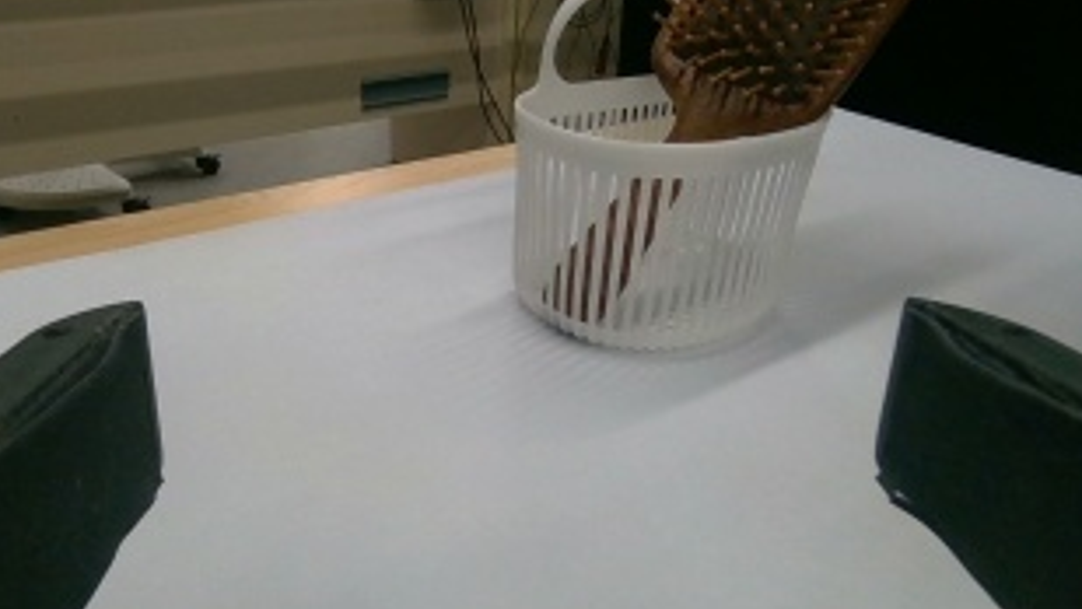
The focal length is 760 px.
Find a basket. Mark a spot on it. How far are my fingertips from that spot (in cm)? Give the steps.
Where the fingertips would meet: pixel (504, 327), depth ≈ 11.2 cm
Basket: pixel (653, 222), depth ≈ 29.0 cm
Ahead = object depth - fingertip depth = 29.0 - 11.2 = 17.8 cm
Right of the fingertips ≈ 7.4 cm
Down from the fingertips ≈ -2.9 cm
Straight-line distance = sqrt(ahead^2 + right^2 + down^2) = sqrt(17.8^2 + 7.4^2 + (-2.9)^2) = 19.5 cm
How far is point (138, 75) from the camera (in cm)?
133.4
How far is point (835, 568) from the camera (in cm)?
22.0
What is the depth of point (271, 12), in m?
1.39
